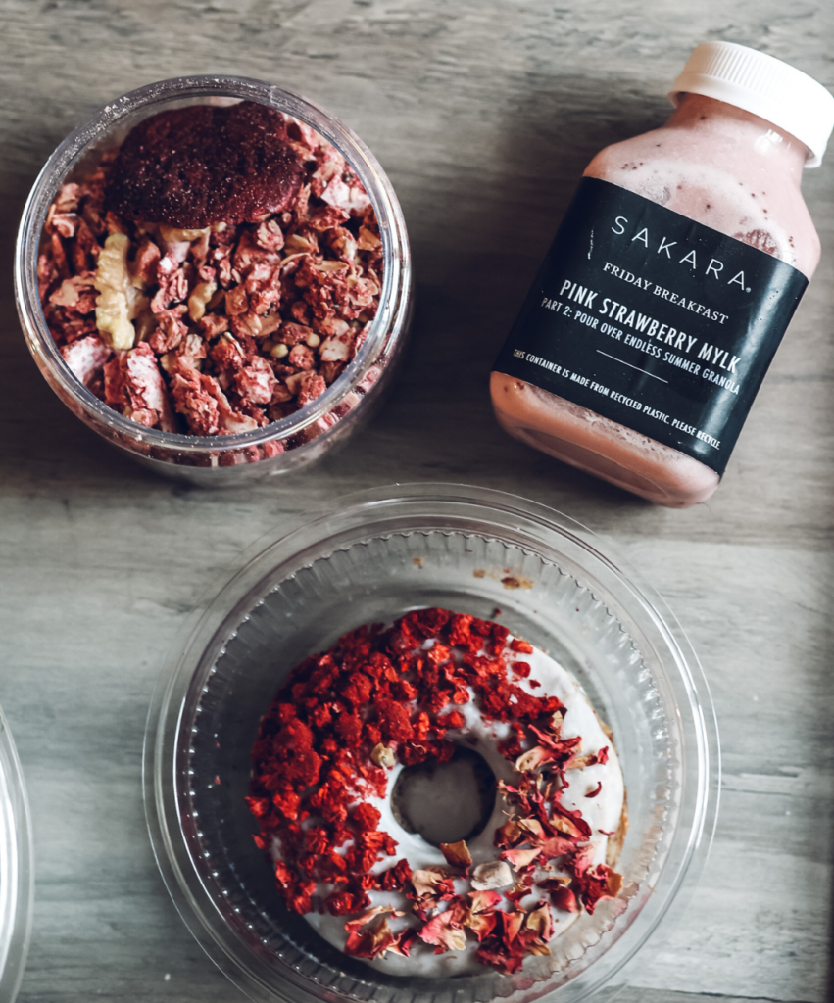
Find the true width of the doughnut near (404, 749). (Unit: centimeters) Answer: 8.9cm
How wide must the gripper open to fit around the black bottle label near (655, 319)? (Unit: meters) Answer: 0.054m
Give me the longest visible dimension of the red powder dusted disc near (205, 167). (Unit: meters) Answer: 0.042m
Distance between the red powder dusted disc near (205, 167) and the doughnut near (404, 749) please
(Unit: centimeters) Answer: 13.8cm
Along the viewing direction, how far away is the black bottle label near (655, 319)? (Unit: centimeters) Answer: 26.1cm
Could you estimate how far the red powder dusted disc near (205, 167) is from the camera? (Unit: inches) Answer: 10.5in
